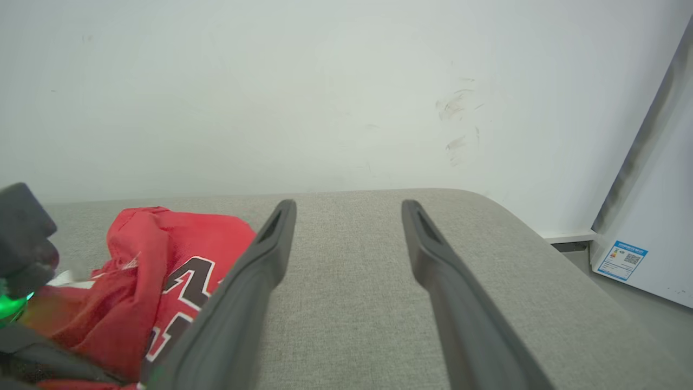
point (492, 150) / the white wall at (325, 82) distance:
0.438 m
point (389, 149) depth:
0.623 m
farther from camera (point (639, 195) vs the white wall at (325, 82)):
Point (639, 195)
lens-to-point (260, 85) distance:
0.535 m
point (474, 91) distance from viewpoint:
0.578 m
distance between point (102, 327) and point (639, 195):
1.058 m
